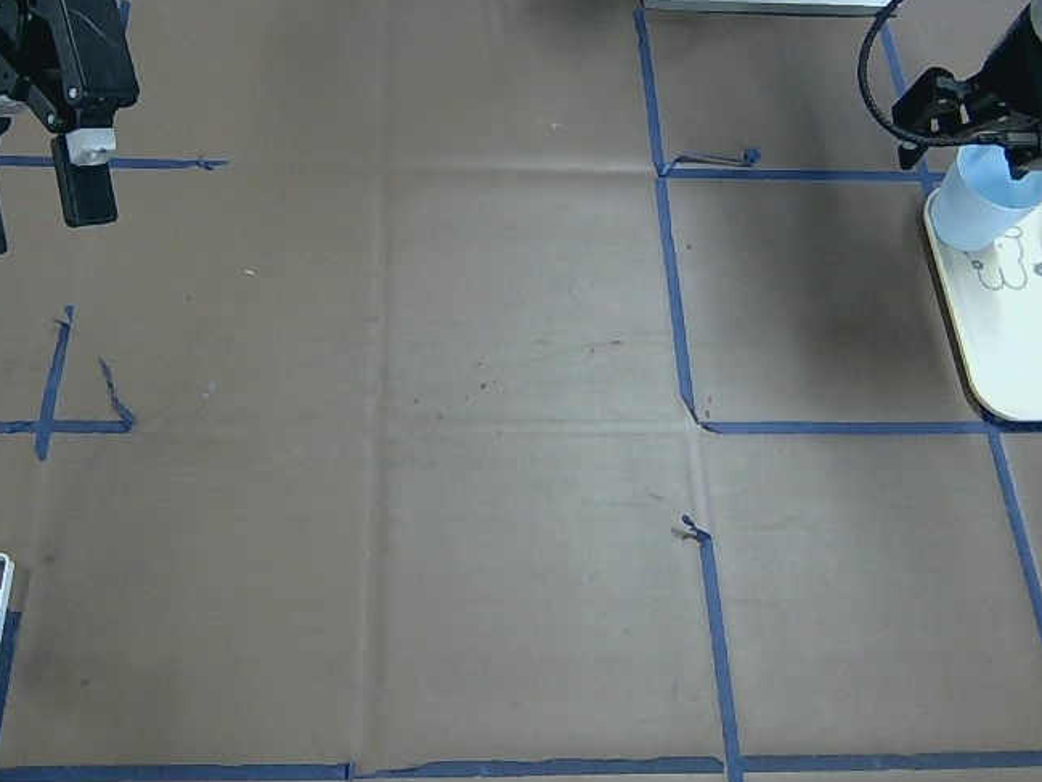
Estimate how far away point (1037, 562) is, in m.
0.828
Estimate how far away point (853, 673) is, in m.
0.779
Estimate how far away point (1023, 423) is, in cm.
87.5
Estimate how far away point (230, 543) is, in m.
0.802
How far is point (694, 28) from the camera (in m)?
1.071
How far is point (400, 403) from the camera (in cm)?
86.2
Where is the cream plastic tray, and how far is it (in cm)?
(1039, 323), 92.1 cm
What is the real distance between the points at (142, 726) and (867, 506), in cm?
53.9
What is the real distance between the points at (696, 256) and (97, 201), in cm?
58.8
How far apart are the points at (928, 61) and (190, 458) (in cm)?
76.0
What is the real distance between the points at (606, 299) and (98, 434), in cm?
41.0
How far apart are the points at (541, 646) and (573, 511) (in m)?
0.101
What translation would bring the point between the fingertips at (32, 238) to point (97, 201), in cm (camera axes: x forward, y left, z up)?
-3.5, -4.1, 1.5
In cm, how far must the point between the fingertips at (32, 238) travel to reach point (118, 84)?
8.9
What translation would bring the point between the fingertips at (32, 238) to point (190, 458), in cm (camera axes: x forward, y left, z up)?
33.4, 1.3, -15.8
